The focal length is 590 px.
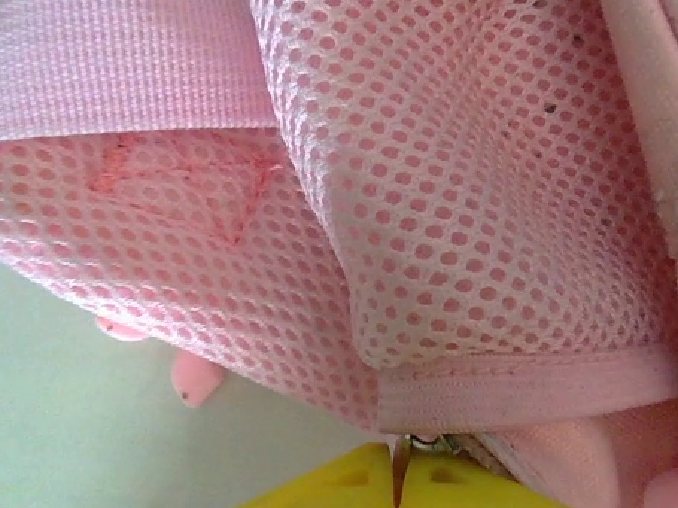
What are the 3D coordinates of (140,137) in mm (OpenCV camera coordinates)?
(-35, -21, 109)

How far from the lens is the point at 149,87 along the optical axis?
104 mm

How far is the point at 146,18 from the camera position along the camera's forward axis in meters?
0.107

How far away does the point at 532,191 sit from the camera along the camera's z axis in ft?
0.328

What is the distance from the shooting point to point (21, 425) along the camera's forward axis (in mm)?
131

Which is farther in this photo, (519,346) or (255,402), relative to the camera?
(255,402)

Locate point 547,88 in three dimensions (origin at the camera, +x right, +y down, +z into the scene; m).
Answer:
(0.038, -0.030, 0.104)

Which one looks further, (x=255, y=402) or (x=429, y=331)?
(x=255, y=402)

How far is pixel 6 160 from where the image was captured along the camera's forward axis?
0.326ft

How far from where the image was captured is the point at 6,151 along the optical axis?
0.329 ft

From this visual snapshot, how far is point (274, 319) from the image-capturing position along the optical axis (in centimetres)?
10.5

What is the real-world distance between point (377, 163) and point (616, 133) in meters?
0.046

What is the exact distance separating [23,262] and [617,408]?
0.320ft

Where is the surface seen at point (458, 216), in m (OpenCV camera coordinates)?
(0.019, -0.006, 0.090)

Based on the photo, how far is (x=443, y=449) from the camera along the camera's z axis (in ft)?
0.287

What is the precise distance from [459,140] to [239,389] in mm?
75

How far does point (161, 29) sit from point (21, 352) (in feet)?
0.247

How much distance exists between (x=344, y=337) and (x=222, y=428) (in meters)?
0.047

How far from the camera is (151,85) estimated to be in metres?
0.105

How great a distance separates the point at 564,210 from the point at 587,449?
0.040 meters
